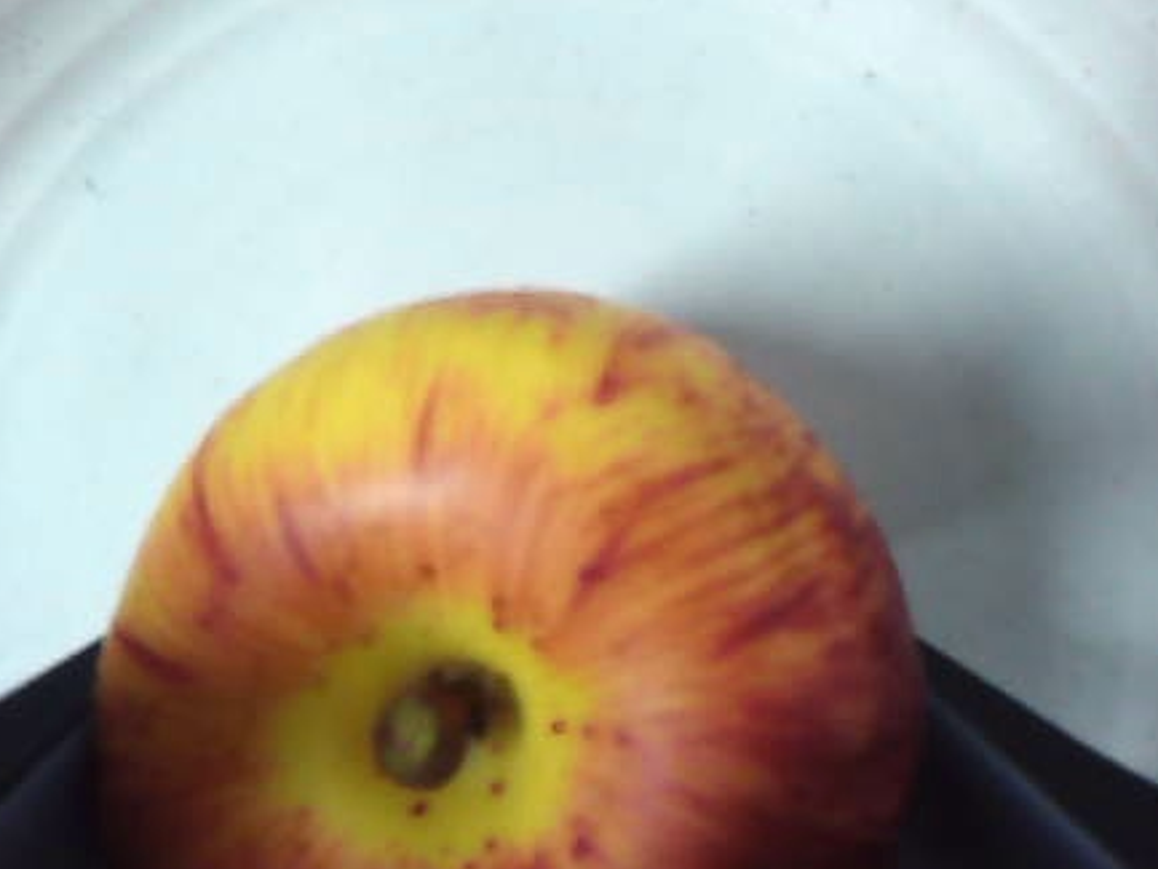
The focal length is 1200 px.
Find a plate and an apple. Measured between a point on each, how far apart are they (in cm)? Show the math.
Plate: pixel (795, 57), depth: about 14.8 cm
Apple: pixel (509, 637), depth: about 8.3 cm
Gap in the image plane: about 6.7 cm
Depth gap = 14.8 - 8.3 = 6.5 cm
Straight-line distance = sqrt(gap in the image plane^2 + depth gap^2) = sqrt(6.7^2 + 6.5^2) = 9.3 cm
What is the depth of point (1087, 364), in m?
0.140
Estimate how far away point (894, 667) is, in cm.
8.7
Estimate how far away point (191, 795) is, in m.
0.088
